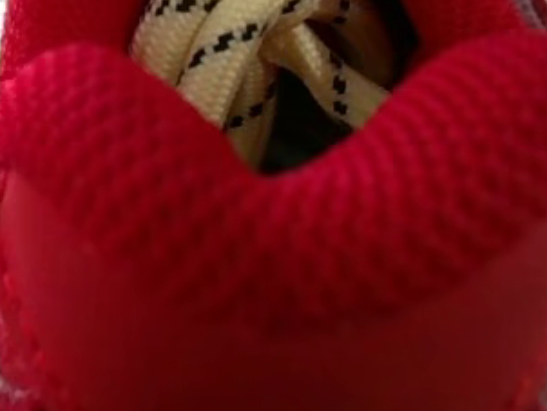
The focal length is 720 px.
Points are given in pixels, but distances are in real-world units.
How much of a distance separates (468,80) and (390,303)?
0.061 ft

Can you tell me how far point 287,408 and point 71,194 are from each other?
0.023 meters

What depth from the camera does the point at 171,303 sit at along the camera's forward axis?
0.172 ft

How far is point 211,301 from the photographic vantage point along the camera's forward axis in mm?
52

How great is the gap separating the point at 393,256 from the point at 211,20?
2.5cm

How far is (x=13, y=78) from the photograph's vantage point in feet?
0.177

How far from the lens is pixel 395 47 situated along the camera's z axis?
73mm

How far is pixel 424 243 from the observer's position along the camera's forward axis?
0.054 m

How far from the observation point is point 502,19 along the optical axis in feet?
0.213

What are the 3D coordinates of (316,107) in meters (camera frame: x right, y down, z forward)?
(0.004, -0.010, 0.072)

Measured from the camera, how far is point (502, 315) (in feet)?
0.193

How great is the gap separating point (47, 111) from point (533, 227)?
0.037 meters

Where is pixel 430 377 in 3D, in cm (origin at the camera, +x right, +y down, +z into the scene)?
(1.2, 1.3, 5.9)

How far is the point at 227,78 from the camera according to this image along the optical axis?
61 millimetres

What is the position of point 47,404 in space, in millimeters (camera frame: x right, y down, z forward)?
(-18, 16, 57)

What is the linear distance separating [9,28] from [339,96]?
32mm

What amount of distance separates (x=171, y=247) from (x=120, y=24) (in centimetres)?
2.0

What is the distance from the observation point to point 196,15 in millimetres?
61
